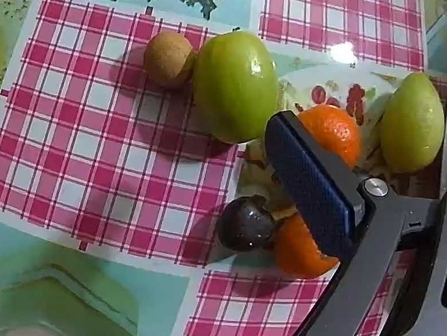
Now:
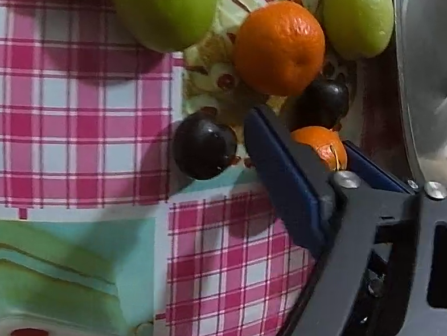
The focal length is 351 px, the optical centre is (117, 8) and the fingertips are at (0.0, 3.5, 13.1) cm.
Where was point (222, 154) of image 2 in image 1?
[258, 234]
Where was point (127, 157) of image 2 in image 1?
[181, 222]
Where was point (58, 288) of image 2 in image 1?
[87, 315]
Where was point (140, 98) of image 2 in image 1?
[203, 177]
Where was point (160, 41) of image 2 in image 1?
[225, 134]
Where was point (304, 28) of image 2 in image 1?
[344, 133]
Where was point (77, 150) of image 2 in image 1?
[142, 207]
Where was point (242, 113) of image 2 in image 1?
[286, 206]
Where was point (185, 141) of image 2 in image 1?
[230, 217]
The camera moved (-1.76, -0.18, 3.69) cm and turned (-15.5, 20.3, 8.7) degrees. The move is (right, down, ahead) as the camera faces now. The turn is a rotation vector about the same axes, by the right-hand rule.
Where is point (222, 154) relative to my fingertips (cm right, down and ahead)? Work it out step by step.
Match in image 1: (258, 234)
Lens distortion: too large to triangulate
Estimated depth: about 12.1 cm
Right of the camera: about 4.0 cm
Down from the camera: about 5.6 cm
Offset = (right, down, depth) - fingertips = (4.0, 5.6, 12.1) - (0.0, 3.5, 13.1) = (4.0, 2.1, -1.0) cm
Between the fingers? maybe
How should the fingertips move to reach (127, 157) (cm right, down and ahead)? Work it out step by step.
Match in image 1: (181, 222)
Lens distortion: too large to triangulate
Estimated depth: about 13.3 cm
Right of the camera: about 0.4 cm
Down from the camera: about 6.0 cm
Offset = (right, down, depth) - fingertips = (0.4, 6.0, 13.3) - (0.0, 3.5, 13.1) = (0.4, 2.5, 0.2) cm
Between the fingers? no
